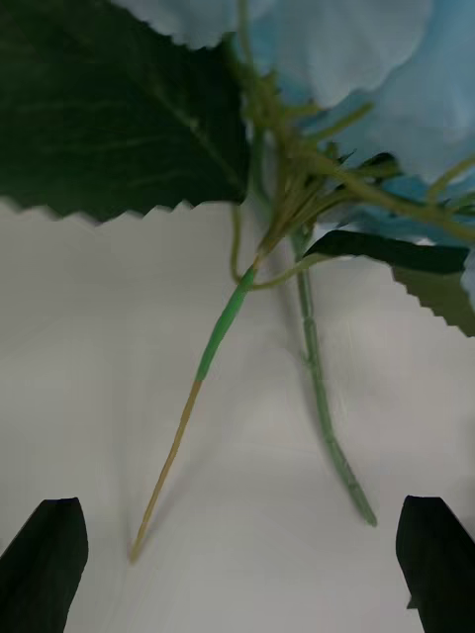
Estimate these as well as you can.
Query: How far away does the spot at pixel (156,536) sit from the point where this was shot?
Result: 8 in
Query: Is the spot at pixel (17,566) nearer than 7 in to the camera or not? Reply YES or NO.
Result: YES
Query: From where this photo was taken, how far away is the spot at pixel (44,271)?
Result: 7 in
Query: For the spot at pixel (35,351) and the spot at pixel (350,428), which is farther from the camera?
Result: the spot at pixel (350,428)
